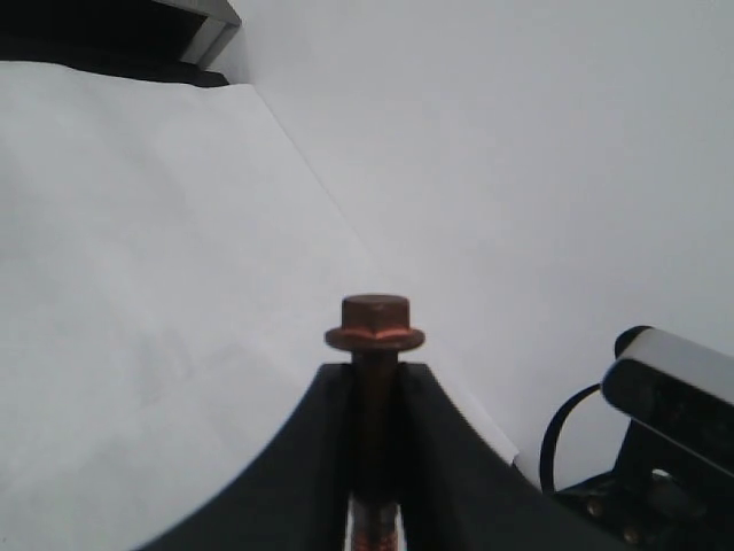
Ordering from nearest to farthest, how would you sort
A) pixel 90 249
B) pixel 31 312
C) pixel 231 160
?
pixel 31 312, pixel 90 249, pixel 231 160

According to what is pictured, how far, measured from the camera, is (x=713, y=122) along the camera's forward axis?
529mm

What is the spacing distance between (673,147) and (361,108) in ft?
1.10

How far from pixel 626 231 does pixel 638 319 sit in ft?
0.31

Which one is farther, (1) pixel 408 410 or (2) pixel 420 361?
(2) pixel 420 361

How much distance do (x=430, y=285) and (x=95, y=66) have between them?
1.400 feet

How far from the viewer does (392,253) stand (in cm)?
70.0

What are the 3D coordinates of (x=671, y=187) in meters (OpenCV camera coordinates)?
(0.295, -0.062, 0.555)

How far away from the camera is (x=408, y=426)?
94mm

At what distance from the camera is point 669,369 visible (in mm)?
204

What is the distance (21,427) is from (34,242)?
127 mm

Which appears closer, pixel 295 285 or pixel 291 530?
pixel 291 530

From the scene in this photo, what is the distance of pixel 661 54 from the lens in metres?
0.54

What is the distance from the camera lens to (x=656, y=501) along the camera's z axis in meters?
0.21

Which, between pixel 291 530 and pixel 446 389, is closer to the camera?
pixel 291 530

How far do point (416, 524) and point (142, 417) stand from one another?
314mm

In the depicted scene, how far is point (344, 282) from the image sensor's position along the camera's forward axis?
0.63 m

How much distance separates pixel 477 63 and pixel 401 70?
0.09m

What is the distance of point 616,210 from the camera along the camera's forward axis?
580mm

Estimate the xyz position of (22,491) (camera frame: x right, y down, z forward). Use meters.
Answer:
(-0.173, 0.120, 0.285)

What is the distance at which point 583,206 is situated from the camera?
59.3 centimetres

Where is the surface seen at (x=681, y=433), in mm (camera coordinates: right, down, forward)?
(110, 64, 201)

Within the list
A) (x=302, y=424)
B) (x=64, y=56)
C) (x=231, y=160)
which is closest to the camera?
(x=302, y=424)
